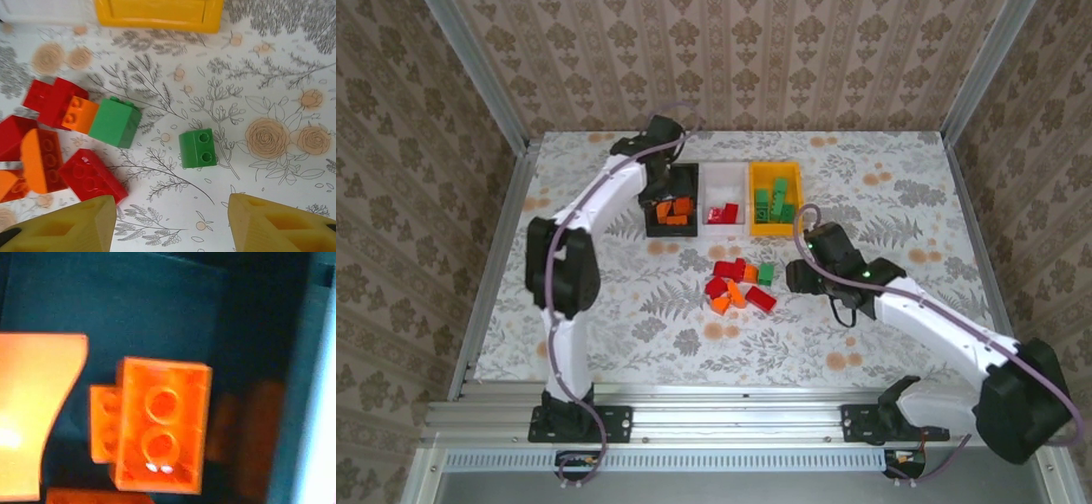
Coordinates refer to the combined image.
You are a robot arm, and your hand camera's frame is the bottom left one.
**Which is the far one, pixel (53, 315) or pixel (167, 464)? Format: JSON**
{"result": "pixel (53, 315)"}

**how far away is pixel (184, 462) from the camera in this shot
[cm] Format: JSON**
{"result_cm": 16}

**Distance from camera to pixel (96, 331): does it exceed 46 centimetres? Format: JSON**
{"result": false}

